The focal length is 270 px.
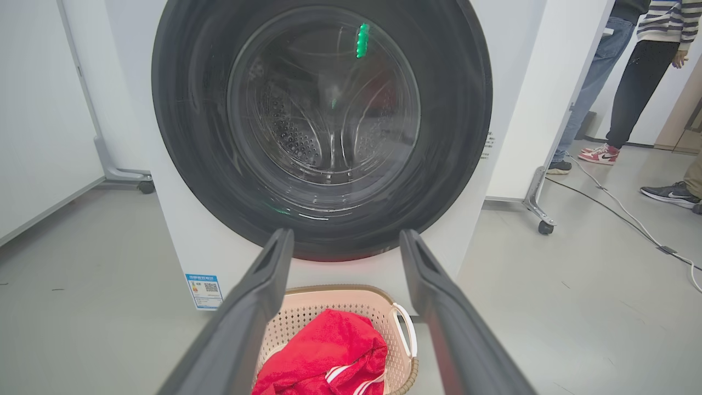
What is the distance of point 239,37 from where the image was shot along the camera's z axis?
13.53 inches

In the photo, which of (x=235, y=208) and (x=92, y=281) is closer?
(x=235, y=208)

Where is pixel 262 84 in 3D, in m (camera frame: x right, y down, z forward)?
(-0.136, -0.188, 0.401)

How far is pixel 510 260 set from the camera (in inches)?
28.89

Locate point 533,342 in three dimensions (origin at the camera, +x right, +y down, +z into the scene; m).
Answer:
(0.355, 0.263, 0.511)

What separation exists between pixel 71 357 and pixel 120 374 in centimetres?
10.4

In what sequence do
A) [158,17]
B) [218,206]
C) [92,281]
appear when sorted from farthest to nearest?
[92,281] > [218,206] > [158,17]

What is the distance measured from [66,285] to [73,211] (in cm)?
37.6

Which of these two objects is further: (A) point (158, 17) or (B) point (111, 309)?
(B) point (111, 309)

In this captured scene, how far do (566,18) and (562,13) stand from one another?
0.019 meters

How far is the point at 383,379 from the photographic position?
407 mm

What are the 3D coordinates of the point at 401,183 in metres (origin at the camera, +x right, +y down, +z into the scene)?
(0.080, -0.041, 0.435)

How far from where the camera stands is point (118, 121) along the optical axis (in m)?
0.892

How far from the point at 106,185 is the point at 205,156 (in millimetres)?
912

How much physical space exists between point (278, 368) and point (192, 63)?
1.522 ft

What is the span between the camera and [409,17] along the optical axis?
0.319 metres

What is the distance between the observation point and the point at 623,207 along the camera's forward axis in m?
1.087

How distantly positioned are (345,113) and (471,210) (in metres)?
0.264

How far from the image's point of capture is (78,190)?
86.9 cm

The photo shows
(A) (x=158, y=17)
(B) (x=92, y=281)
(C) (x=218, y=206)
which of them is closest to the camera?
(A) (x=158, y=17)

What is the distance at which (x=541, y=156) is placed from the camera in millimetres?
931

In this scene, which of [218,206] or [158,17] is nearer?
[158,17]

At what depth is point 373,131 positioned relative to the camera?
0.438 meters
